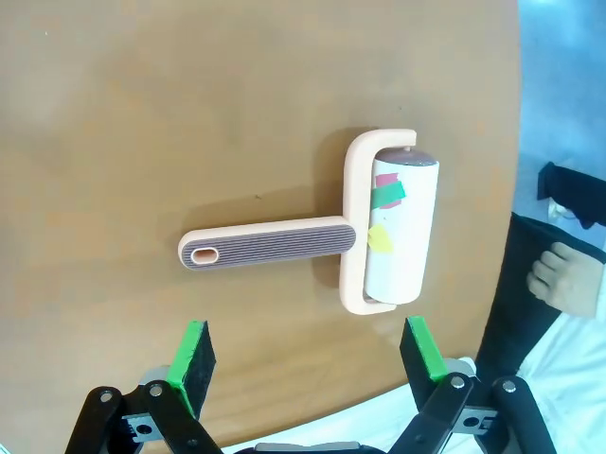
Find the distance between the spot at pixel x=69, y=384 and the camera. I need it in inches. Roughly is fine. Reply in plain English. The image puts the spot at pixel x=69, y=384 at a depth of 9 inches.
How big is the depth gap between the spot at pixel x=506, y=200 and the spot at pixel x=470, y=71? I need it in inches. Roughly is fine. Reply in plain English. From the viewpoint, the spot at pixel x=506, y=200 is farther than the spot at pixel x=470, y=71 by approximately 3 inches.
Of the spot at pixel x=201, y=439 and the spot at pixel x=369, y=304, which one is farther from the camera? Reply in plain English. In terms of distance to the camera, between the spot at pixel x=369, y=304 and the spot at pixel x=201, y=439 the larger belongs to the spot at pixel x=369, y=304.
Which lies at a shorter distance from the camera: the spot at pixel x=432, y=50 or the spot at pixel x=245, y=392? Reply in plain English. In this photo, of the spot at pixel x=432, y=50 and the spot at pixel x=245, y=392, the one closer to the camera is the spot at pixel x=432, y=50.
